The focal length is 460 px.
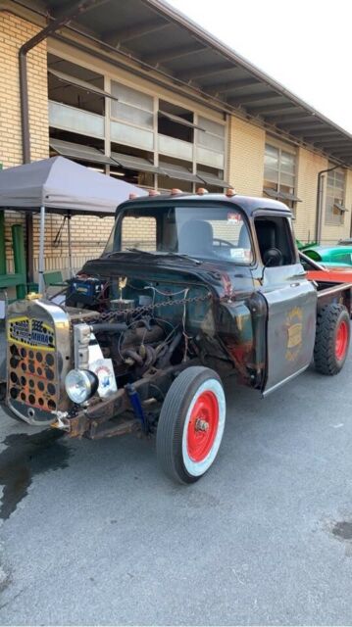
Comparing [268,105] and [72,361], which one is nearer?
[72,361]

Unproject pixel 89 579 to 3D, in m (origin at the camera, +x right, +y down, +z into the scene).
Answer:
(-0.45, 1.37, 2.39)

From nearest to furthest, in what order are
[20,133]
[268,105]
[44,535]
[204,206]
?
[44,535] → [204,206] → [20,133] → [268,105]

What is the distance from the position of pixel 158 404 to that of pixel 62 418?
32.2 inches

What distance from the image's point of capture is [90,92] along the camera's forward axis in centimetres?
920

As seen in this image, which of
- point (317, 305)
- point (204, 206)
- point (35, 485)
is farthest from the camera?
point (317, 305)

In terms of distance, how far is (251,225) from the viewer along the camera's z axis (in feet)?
13.4

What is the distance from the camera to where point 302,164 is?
17.9 m

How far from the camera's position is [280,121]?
15.3m

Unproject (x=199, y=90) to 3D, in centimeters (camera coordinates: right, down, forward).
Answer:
(60, -569, 1184)

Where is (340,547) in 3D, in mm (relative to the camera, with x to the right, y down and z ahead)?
(950, 1349, 2678)

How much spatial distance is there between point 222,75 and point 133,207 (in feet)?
27.0

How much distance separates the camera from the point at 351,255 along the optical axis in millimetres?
10031

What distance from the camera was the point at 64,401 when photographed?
3.03 metres

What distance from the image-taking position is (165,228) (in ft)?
15.0

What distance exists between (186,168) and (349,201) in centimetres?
1406

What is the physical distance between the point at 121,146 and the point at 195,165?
107 inches

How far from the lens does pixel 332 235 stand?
2134 centimetres

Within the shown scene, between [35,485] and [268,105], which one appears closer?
[35,485]

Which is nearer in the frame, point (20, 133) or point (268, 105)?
point (20, 133)

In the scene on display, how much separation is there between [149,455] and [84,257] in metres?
6.34

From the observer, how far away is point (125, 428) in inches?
126

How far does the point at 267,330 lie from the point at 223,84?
10170 millimetres
